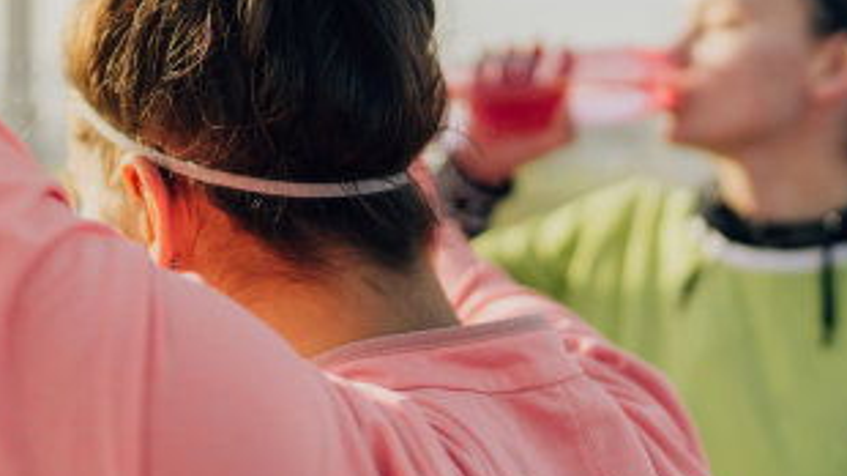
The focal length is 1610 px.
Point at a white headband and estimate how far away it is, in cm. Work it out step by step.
Position in the image: (236, 176)
Edge pixels: (75, 105), (405, 187)
Span in the image = sqrt((405 - 75)^2 + (187 - 105)^2) = 340 px
Real span ≈ 15.2 cm
Distance from the camera = focal length * real span / span in the image = 1610 * 15.2 / 340 = 72.0 cm
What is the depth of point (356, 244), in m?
0.733
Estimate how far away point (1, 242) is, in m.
0.560
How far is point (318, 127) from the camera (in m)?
0.707
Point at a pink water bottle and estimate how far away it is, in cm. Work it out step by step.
Position in the image: (566, 86)
Edge pixels: (454, 94), (673, 80)
Span in the image = sqrt((673 - 454)^2 + (94 - 80)^2) = 219 px
Real span ≈ 19.5 cm
Distance from the camera = focal length * real span / span in the image = 1610 * 19.5 / 219 = 143.4 cm
